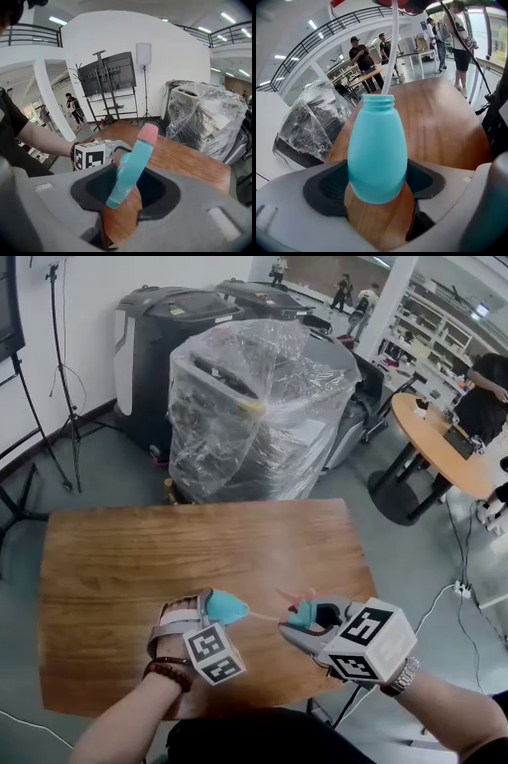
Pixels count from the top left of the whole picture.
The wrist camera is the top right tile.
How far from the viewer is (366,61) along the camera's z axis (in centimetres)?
148.4

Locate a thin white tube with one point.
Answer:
(393, 54)

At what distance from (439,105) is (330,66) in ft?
14.374

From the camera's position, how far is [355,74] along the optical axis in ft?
8.980

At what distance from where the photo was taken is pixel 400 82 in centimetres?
211.0

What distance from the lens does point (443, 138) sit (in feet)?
0.548

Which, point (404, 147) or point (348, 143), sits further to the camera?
point (348, 143)

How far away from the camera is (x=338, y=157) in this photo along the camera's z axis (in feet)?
0.857

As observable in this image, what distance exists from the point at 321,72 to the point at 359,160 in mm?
3839

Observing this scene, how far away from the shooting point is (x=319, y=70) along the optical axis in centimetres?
196.7

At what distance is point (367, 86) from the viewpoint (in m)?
1.463

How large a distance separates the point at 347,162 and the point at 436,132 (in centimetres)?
22.2

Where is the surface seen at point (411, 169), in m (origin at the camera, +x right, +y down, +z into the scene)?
(0.030, 0.043, 0.066)

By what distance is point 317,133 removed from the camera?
338mm

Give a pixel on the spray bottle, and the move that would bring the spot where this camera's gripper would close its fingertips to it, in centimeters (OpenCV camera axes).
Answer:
(377, 152), offset (-0.4, -2.9, -5.5)

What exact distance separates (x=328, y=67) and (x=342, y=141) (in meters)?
4.177

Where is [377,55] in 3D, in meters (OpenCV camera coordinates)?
(-0.188, -4.271, 3.442)

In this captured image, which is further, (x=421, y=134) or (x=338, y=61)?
(x=338, y=61)

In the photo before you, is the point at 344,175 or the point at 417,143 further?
the point at 417,143
